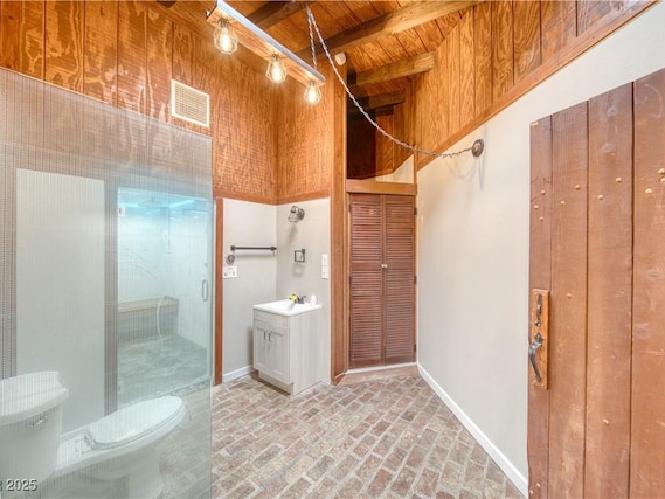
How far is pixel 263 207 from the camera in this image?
333cm

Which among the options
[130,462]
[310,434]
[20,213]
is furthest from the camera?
[310,434]

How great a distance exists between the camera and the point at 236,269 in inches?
121

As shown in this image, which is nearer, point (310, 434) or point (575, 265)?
point (575, 265)

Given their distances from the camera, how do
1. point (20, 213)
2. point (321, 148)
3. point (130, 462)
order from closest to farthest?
point (20, 213), point (130, 462), point (321, 148)

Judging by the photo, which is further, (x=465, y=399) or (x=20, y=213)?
(x=465, y=399)

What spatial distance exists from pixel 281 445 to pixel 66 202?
2.00 metres

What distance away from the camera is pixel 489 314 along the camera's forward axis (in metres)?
1.82

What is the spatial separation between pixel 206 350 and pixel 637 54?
107 inches

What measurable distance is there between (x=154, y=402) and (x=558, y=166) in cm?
242

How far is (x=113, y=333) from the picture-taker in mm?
1467

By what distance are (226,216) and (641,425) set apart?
10.6ft

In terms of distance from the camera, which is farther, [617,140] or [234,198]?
[234,198]

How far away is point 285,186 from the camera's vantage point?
3.36 m

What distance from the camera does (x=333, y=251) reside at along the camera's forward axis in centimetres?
285

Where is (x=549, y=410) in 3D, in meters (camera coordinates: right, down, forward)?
(0.98, 0.73, 1.13)

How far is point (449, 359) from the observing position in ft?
7.81

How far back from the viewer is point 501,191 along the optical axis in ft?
5.54

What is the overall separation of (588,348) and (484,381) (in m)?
1.07

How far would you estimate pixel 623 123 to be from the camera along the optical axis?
2.91ft

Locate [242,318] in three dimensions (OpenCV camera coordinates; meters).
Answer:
(-1.04, 0.81, 3.12)

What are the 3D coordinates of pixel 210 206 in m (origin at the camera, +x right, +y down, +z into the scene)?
(-0.84, -0.30, 1.88)

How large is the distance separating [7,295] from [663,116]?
2.52m
